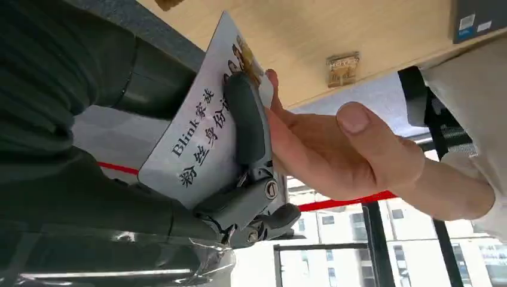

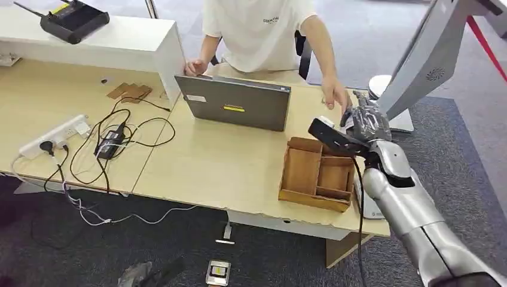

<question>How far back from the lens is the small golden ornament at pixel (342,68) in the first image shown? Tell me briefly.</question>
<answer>About 46.7 cm from the camera.</answer>
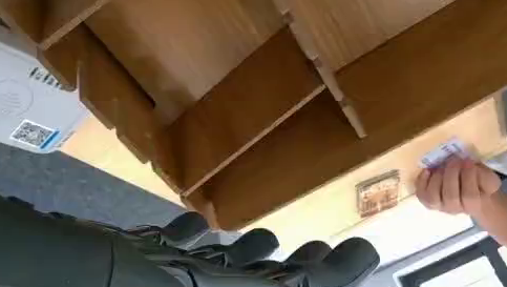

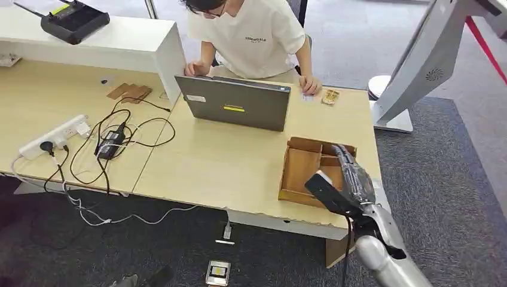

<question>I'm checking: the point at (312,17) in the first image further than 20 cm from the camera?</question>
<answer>Yes</answer>
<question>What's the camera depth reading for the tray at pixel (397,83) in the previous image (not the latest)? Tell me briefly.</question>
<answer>Roughly 24.4 cm from the viewpoint.</answer>
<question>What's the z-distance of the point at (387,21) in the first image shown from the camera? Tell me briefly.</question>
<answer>I'd estimate 37.7 cm.</answer>
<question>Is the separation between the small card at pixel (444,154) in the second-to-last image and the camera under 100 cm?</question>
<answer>Yes</answer>
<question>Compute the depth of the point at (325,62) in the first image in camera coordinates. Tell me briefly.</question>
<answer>Maybe 45.8 cm.</answer>
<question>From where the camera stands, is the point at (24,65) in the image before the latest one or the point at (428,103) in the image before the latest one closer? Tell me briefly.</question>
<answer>The point at (428,103) in the image before the latest one is closest.</answer>
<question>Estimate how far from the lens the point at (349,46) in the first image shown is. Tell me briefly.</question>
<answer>The depth is 42.4 cm.</answer>
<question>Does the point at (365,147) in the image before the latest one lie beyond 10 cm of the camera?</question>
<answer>Yes</answer>
